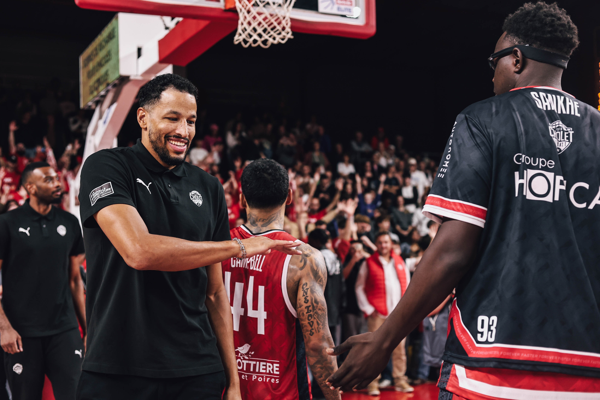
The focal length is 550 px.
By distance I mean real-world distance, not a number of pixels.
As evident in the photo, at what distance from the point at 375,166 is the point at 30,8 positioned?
9.97m

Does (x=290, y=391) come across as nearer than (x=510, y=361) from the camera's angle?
No

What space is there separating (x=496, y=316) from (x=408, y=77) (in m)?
19.3

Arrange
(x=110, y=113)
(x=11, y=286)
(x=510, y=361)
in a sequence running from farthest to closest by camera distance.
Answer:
(x=110, y=113) > (x=11, y=286) > (x=510, y=361)

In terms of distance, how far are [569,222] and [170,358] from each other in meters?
1.56

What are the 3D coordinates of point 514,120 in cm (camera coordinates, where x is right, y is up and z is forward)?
(67, 25, 170)

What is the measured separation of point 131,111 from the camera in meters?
13.5

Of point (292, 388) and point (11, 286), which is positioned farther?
point (11, 286)

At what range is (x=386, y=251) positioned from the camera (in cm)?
796

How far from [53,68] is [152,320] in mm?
15667

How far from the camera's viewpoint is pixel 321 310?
108 inches

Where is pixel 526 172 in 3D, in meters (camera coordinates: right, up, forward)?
(0.69, 0.08, 1.66)

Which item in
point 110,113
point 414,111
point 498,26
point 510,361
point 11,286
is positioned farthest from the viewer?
point 414,111

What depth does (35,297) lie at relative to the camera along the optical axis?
4.48 m

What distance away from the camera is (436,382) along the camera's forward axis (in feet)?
27.7

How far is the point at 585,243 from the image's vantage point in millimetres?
1674

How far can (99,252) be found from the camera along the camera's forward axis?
7.50 ft

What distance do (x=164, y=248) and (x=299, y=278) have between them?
885mm

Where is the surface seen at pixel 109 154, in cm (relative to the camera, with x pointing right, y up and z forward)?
(-83, 20, 236)

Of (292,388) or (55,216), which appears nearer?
(292,388)

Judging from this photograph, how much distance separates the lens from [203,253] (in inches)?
86.6

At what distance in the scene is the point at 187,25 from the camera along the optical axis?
6.09 m

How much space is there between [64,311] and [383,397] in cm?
464
